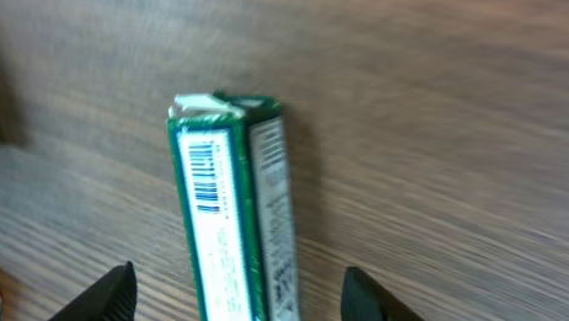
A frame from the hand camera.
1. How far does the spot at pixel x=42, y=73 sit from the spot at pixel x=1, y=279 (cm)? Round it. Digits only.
12
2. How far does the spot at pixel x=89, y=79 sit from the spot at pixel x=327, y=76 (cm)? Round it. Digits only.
10
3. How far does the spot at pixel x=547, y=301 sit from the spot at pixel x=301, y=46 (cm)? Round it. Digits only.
11
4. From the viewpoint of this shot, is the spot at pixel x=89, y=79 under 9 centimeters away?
no
